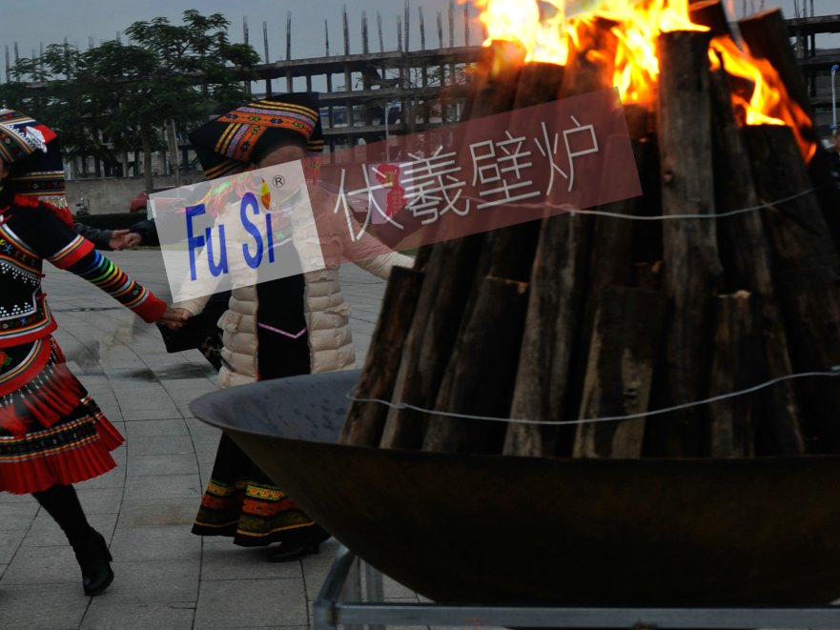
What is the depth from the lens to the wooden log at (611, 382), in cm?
194.9
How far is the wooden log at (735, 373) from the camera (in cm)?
195.6
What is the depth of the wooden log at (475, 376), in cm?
211.5
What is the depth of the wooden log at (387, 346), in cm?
233.6
